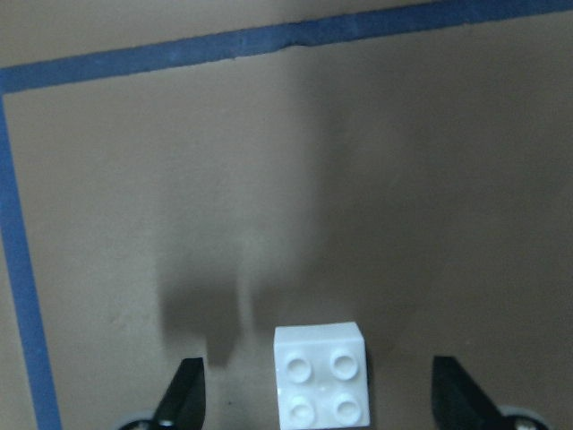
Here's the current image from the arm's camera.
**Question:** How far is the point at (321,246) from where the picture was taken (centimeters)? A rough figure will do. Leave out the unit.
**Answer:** 15

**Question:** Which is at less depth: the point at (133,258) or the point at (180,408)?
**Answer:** point at (180,408)

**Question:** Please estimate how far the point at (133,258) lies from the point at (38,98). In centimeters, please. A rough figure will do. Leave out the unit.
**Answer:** 7

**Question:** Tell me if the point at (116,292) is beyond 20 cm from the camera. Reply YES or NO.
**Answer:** NO.

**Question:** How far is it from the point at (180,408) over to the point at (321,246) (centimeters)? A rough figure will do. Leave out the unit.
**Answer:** 7

